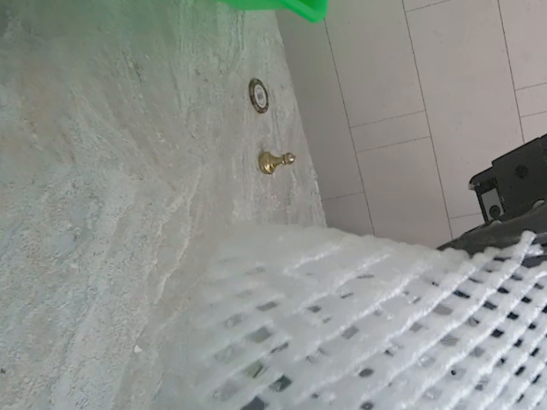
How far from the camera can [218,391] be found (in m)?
0.108

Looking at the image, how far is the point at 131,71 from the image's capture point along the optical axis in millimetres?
453

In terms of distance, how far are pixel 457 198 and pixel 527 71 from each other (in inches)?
7.96

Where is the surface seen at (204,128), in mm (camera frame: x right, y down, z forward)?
(-61, -72, 529)

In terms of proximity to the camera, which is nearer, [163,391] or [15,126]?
[15,126]

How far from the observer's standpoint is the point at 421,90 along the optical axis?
0.706m

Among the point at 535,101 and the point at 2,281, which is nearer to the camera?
the point at 2,281

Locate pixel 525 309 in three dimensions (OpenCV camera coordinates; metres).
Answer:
(0.067, 0.027, 0.129)

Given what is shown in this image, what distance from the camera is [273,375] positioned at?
105mm

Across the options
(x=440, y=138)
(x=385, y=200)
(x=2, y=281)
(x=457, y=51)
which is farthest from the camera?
(x=385, y=200)

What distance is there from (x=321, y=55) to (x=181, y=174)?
35.3 centimetres

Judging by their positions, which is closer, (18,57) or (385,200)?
(18,57)

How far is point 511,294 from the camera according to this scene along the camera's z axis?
128mm

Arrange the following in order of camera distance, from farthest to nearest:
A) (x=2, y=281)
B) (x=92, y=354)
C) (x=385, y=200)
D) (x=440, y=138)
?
(x=385, y=200), (x=440, y=138), (x=92, y=354), (x=2, y=281)

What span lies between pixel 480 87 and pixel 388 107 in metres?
0.137

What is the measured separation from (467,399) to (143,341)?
0.347 meters

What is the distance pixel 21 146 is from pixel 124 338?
5.61 inches

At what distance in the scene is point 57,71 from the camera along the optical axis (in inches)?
15.44

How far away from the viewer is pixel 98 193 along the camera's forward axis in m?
0.412

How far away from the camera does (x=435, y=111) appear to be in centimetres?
70.6

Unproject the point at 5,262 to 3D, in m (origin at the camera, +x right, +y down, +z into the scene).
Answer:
(-0.146, 0.027, 0.349)

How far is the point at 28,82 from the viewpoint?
37.3 cm

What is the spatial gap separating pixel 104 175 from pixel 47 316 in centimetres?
9.7
